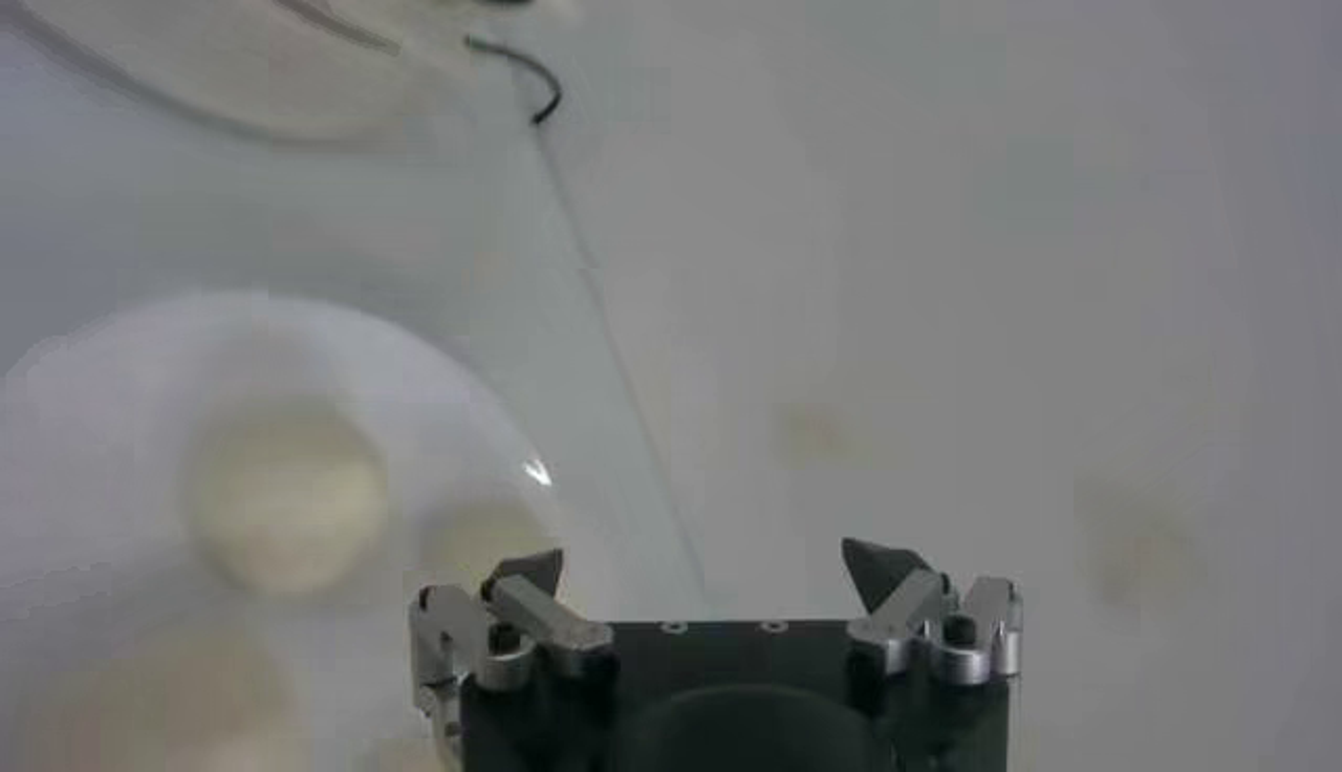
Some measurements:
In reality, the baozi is 83 mm wide.
